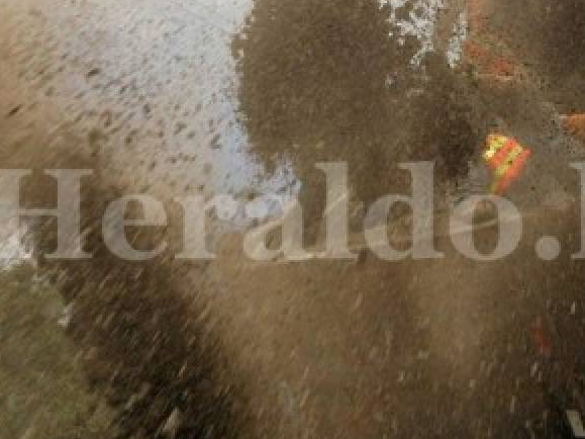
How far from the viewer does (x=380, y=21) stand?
11.9ft

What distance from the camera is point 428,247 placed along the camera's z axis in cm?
326

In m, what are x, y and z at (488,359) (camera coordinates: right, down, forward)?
(0.74, 0.53, 3.51)

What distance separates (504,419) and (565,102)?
50.5 inches

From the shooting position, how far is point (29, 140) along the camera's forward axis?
3.26 metres

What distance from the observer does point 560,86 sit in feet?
11.7

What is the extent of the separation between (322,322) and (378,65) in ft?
3.26

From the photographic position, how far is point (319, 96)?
11.5ft

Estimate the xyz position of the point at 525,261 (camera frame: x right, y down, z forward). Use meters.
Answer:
(0.81, 0.15, 3.21)

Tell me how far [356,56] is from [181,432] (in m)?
1.53

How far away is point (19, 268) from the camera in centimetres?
331

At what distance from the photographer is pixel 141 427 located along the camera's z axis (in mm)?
3402

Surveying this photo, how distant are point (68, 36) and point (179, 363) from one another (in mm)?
1293

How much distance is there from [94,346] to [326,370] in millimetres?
906

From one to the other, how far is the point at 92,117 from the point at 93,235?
43 cm

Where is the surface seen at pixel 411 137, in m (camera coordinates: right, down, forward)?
(0.44, -0.30, 3.40)

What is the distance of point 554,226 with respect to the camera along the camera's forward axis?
3107 millimetres

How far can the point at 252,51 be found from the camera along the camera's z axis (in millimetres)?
3632
